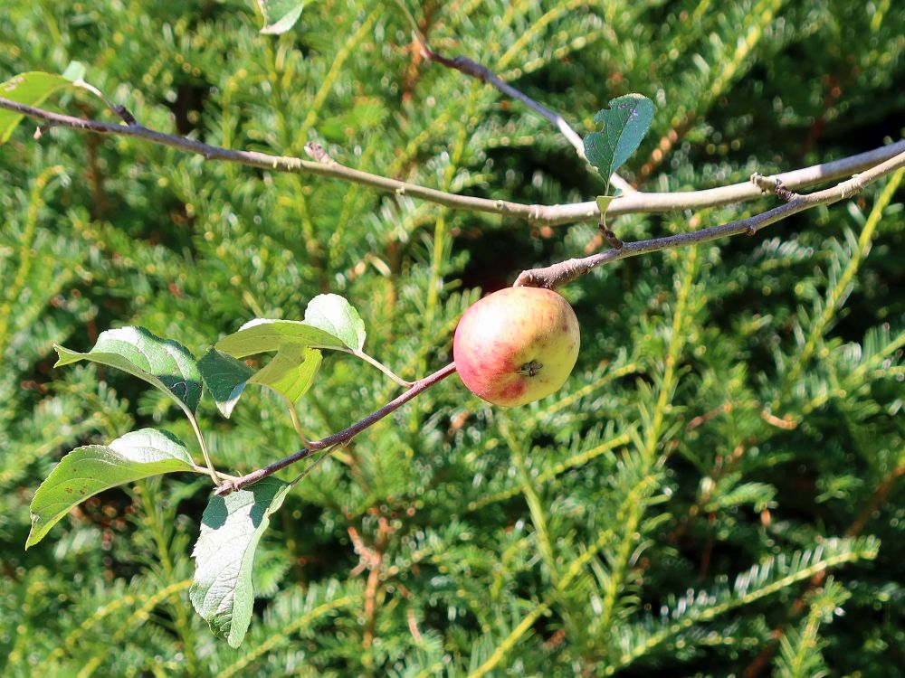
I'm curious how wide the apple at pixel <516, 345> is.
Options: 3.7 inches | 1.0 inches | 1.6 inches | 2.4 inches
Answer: 2.4 inches
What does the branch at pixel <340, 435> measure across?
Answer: 0.2 inches
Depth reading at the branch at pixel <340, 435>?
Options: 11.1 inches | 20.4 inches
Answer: 20.4 inches
